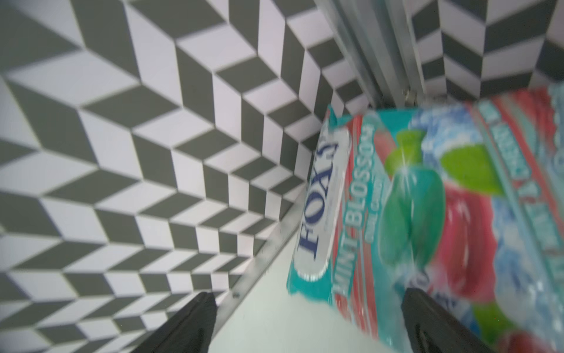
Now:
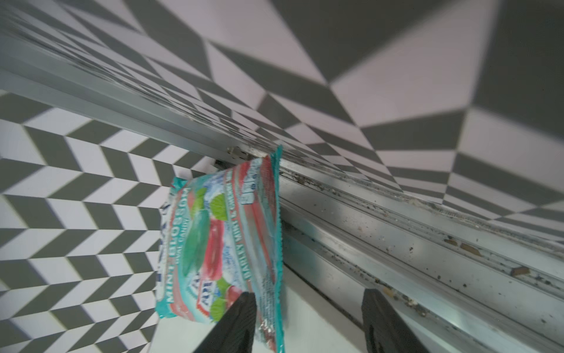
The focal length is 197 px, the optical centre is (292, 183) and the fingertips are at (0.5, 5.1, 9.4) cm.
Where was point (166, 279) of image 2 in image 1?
[337, 257]
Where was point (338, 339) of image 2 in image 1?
out of view
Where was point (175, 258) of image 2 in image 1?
[364, 232]
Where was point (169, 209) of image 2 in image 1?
[339, 151]
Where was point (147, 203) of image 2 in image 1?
[292, 131]
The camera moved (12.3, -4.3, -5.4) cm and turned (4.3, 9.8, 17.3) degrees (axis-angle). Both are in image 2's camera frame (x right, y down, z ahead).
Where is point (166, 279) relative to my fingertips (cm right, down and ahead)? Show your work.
Same point in image 1: (337, 257)
Lens distortion: small
Corrected for the turn = (337, 257) rotated by (-4.3, -9.8, -17.3) degrees = (326, 260)
Shift in x = 326 - 166 = 160 px
Pixels from centre = 326 - 292 = 34 px
Depth = (focal length * move right - pixels from centre * move ahead) / shift = (197 * 12.3 - 34 * (-5.4)) / 160 = (2423.1 - (-183.6)) / 160 = 2606.7 / 160 = 16.3 cm
Right of the camera ≈ -10.6 cm
Down from the camera ≈ 7.4 cm
From the fingertips = (right, down, depth) - fingertips = (-10.6, 7.4, 16.3) - (0.5, 5.1, 9.4) = (-11.1, 2.3, 6.9) cm
Would closing now pinch that exact spot? no
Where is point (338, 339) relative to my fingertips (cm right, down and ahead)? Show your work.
Same point in image 1: out of view, so can't triangulate
Estimated depth ≈ 10.8 cm
Right of the camera ≈ 2.5 cm
Down from the camera ≈ 8.0 cm
From the fingertips = (right, down, depth) - fingertips = (2.5, 8.0, 10.8) - (0.5, 5.1, 9.4) = (2.0, 2.9, 1.4) cm
Would closing now pinch that exact spot? no
